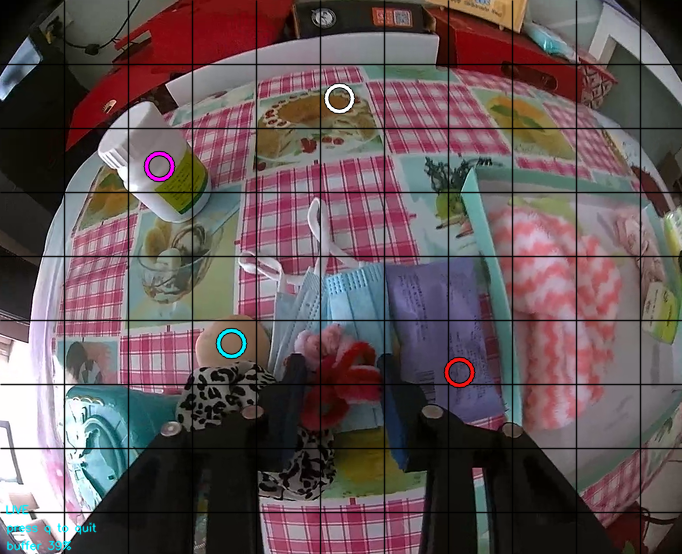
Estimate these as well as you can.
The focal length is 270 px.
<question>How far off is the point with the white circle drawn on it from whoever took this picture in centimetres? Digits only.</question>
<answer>23.5</answer>
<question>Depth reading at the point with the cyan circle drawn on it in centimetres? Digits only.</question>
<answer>14.5</answer>
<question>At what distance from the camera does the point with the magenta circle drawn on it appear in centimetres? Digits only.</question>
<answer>14.2</answer>
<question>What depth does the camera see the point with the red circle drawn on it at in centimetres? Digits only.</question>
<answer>13.2</answer>
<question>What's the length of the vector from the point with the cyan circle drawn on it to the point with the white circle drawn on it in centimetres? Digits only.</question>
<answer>24.8</answer>
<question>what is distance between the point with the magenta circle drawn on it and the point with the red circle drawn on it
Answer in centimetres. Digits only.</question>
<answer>22.7</answer>
